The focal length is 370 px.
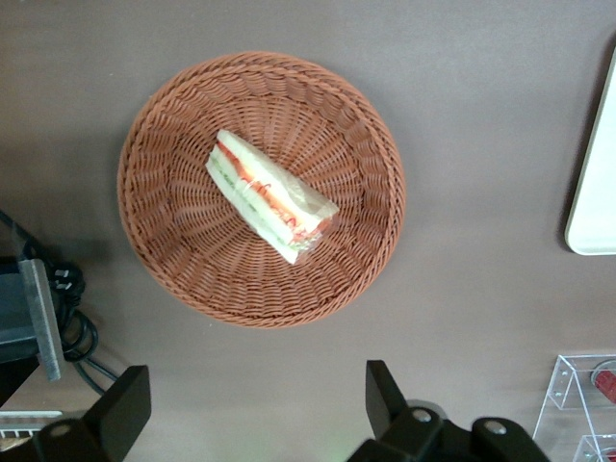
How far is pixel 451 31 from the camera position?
0.38 metres

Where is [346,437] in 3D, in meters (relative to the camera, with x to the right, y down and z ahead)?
(0.057, 0.319, 0.589)

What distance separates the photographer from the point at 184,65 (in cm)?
38.5

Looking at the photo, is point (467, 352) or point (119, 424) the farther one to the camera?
point (467, 352)

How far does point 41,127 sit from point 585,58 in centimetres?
58.7

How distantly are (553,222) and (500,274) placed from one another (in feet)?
0.29

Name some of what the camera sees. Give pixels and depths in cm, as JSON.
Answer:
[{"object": "sandwich", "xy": [270, 197], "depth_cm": 35.5}, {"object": "basket", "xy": [155, 126], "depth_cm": 36.0}]

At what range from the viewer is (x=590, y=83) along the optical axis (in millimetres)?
404

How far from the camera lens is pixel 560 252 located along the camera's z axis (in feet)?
1.58

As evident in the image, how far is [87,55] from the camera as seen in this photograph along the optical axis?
0.38m

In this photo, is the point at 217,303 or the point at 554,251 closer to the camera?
the point at 217,303

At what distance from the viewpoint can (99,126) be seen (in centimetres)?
40.4

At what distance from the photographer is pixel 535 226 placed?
0.47 meters

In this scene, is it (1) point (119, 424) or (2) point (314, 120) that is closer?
(1) point (119, 424)

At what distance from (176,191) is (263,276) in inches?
5.65

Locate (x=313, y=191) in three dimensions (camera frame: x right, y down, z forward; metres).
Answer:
(0.003, -0.048, 0.400)

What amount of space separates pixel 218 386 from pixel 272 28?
0.47 m

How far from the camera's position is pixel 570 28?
1.257 ft
